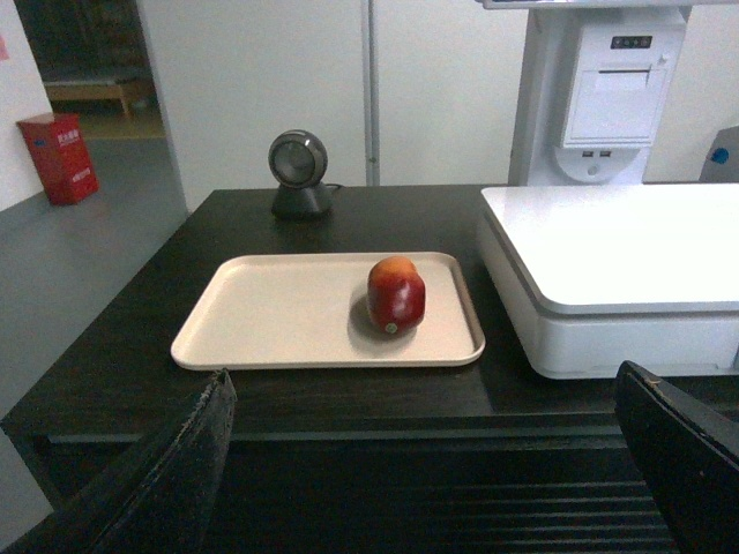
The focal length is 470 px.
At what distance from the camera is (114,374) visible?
0.433 m

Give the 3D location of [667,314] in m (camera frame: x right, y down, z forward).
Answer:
(0.227, 0.021, 0.367)

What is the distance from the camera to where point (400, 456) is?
15.64 inches

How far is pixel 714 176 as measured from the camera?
675 millimetres

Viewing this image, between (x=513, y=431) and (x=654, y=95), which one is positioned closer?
(x=513, y=431)

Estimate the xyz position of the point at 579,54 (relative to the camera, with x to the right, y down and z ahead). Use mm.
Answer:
(237, -281, 554)

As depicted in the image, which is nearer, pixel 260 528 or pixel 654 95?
pixel 260 528

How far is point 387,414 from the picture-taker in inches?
15.10

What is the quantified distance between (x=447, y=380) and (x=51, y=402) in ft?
1.145

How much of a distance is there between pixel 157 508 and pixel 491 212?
50.3 centimetres

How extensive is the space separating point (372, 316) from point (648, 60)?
0.464m

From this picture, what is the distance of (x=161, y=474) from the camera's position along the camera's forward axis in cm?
7.3

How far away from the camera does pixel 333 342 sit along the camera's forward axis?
18.31 inches

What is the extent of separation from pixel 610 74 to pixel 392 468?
1.723 feet

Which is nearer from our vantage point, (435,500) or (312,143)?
(435,500)

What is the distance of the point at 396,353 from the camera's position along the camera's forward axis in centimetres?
44.6

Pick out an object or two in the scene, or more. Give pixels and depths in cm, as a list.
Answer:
- mango (396, 293): 44.5 cm
- tray (266, 319): 50.4 cm

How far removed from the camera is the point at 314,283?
1.864 ft
